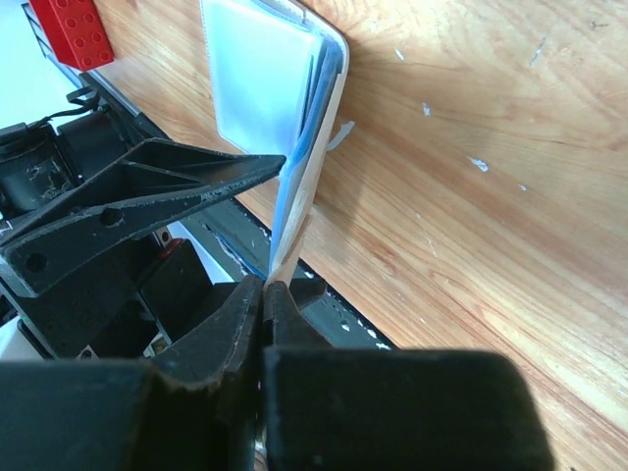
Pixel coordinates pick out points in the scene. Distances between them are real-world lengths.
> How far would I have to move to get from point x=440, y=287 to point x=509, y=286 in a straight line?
~35 mm
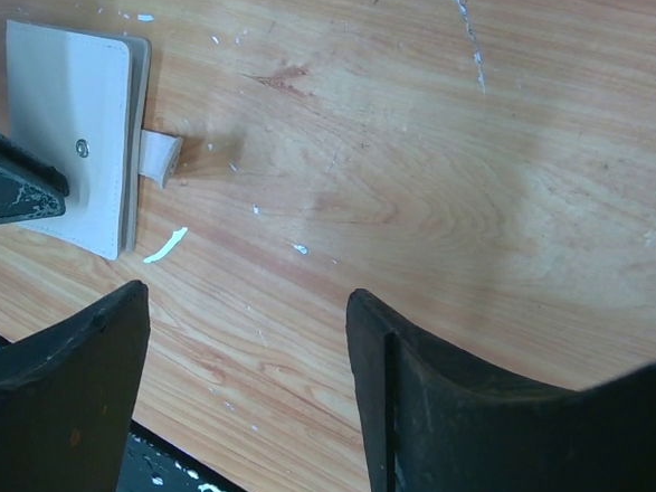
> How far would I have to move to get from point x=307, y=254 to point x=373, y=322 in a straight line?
~100 mm
